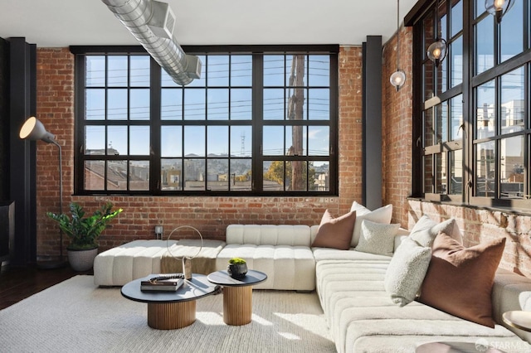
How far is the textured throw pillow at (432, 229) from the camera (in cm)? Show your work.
Edge pixels: (410, 233), (460, 239)
Real span: about 41.2 cm
Span in the image = sqrt((460 - 410)^2 + (239 - 233)^2) = 50 px
Focal length: about 420 px
Depth = focal length * real span / span in the image = 420 * 41.2 / 50 = 346.1 cm
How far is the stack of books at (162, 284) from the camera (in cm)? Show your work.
Edge pixels: (140, 286), (182, 285)
Real span: about 37.2 cm
Span in the image = sqrt((182 - 140)^2 + (286 - 285)^2) = 42 px
Depth = focal length * real span / span in the image = 420 * 37.2 / 42 = 372.0 cm
